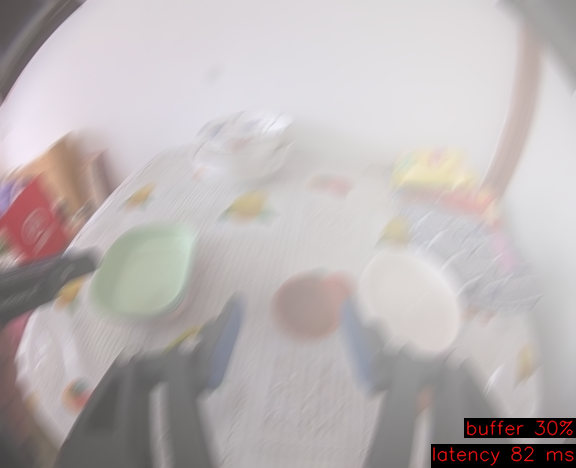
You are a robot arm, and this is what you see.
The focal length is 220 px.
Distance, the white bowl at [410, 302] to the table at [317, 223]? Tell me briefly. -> Close to 7.1 in.
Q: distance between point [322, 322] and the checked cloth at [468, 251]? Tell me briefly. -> Looks like 10.7 in.
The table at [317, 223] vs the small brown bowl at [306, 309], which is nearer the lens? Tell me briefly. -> The small brown bowl is closest.
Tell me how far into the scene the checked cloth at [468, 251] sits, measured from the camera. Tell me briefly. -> Depth: 11.0 in.
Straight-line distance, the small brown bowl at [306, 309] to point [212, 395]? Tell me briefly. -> Approximately 5.3 in.
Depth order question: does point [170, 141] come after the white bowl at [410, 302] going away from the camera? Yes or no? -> Yes
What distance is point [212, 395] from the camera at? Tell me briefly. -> Maybe 6.6 in.
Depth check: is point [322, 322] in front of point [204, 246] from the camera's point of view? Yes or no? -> Yes
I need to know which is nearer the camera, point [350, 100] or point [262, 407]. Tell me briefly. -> Looks like point [262, 407].
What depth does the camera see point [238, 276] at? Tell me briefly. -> It's roughly 10.5 in from the lens.
